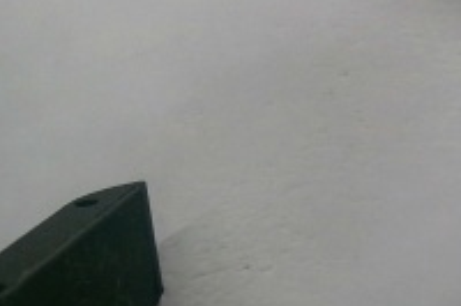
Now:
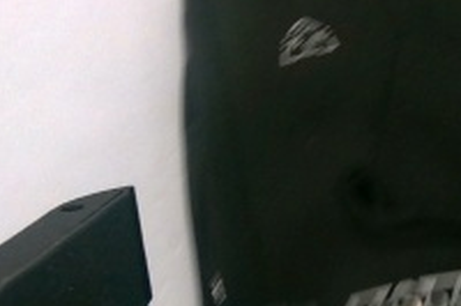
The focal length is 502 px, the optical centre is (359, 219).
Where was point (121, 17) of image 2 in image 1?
out of view
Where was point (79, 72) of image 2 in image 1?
out of view
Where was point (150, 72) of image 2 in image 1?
out of view
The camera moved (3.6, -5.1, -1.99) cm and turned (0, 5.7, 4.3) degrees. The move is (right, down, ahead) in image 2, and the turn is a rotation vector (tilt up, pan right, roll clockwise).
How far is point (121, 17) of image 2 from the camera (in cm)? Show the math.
Same point in image 1: out of view, so can't triangulate
Depth ≈ 17.6 cm
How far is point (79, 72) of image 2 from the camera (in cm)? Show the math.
Same point in image 1: out of view, so can't triangulate
Depth ≈ 16.4 cm
